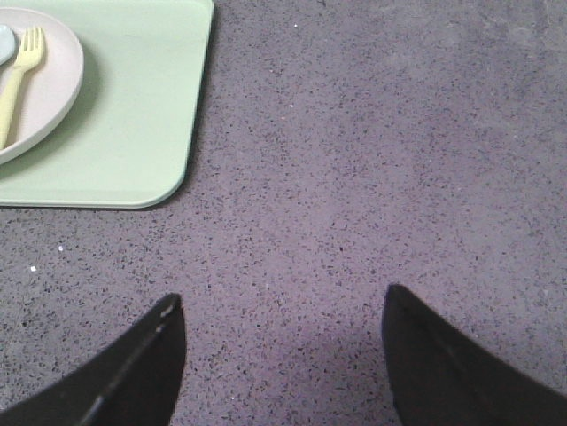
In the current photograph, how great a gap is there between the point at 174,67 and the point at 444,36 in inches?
10.32

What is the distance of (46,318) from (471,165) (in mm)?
327

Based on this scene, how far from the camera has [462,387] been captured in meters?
0.07

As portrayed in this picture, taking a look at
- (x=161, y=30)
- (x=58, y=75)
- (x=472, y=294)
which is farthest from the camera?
(x=161, y=30)

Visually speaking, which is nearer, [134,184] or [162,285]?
[162,285]

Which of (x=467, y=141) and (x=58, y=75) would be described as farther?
(x=58, y=75)

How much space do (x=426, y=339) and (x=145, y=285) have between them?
0.809 ft

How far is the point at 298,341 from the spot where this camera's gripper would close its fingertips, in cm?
17.1

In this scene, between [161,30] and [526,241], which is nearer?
[526,241]

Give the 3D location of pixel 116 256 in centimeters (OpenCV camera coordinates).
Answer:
(-11.6, 3.8, 31.1)

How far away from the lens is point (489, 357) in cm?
8.0

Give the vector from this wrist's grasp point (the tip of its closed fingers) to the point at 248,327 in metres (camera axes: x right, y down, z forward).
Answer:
(-0.024, 0.048, 0.166)

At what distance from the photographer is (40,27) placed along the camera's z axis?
16.44 inches

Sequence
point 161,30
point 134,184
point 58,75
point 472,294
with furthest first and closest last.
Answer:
point 161,30 → point 58,75 → point 134,184 → point 472,294

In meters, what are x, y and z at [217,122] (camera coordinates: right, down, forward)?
(-0.054, -0.069, 0.376)

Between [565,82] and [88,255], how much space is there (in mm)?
427

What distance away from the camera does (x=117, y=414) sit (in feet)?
0.23

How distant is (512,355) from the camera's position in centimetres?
27.1

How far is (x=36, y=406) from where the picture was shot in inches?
2.63

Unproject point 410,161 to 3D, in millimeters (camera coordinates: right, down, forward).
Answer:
(104, -33, 351)

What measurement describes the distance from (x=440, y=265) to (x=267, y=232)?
0.403 feet

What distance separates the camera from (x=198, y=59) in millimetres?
415

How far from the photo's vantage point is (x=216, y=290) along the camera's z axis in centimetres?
29.6

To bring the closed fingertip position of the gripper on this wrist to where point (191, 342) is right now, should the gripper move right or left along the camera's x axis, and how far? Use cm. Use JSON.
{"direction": "left", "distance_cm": 6.0}

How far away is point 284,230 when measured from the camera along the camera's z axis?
0.32 m

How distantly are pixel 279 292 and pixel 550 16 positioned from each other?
399 millimetres

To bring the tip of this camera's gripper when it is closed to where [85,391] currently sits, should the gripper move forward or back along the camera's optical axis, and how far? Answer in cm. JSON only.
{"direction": "back", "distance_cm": 4.6}
